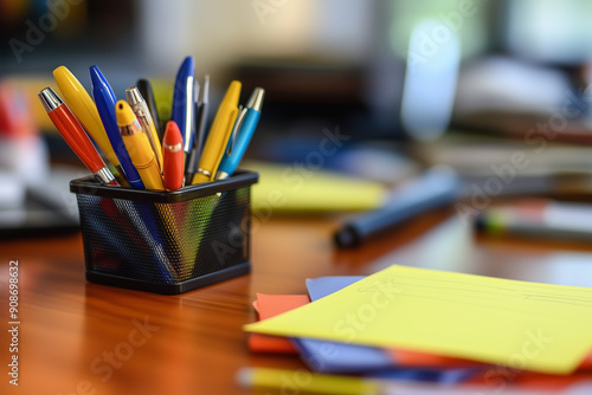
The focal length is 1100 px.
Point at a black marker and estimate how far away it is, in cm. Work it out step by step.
Location: (401, 206)
Opposite edges: (335, 243), (457, 176)
Span in pixels = √((457 - 335)² + (243 - 176)²) = 139 px
True span ≈ 10.9 cm
Distance from the camera = focal length × true span / span in pixels = 1100 × 10.9 / 139 = 86.3 cm
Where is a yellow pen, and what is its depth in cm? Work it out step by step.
Location: (87, 114)
Opposite edges: (58, 68), (127, 185)
Span in pixels = √((127 - 58)² + (185 - 68)²) = 136 px
True span ≈ 7.7 cm
Distance from the camera = focal length × true span / span in pixels = 1100 × 7.7 / 136 = 62.3 cm
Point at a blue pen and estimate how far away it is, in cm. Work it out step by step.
Location: (111, 124)
Opposite edges: (91, 66), (135, 188)
Span in pixels = √((135 - 91)² + (188 - 66)²) = 130 px
True span ≈ 7.2 cm
Distance from the camera = focal length × true span / span in pixels = 1100 × 7.2 / 130 = 60.9 cm
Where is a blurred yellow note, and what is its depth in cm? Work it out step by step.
Location: (311, 190)
Opposite edges: (253, 186), (384, 196)
Span in pixels = √((384 - 253)² + (196 - 186)²) = 131 px
True span ≈ 10.7 cm
Distance from the camera = focal length × true span / span in pixels = 1100 × 10.7 / 131 = 89.8 cm
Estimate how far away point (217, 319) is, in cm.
59.5
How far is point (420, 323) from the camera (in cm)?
56.2
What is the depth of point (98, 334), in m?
0.576
